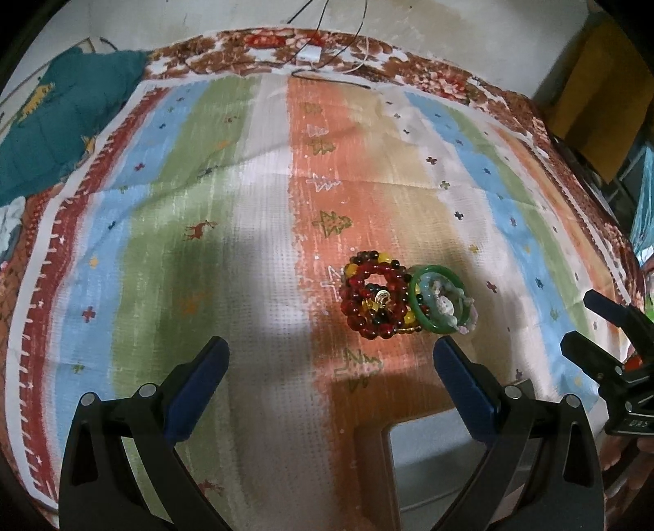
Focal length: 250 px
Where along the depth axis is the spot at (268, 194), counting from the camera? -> Roughly 0.274 m from the viewpoint.
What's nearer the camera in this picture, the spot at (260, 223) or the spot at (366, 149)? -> I'd say the spot at (260, 223).
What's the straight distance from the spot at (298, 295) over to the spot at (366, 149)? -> Roughly 0.259 m in a straight line.
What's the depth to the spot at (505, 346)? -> Maybe 0.229 m.
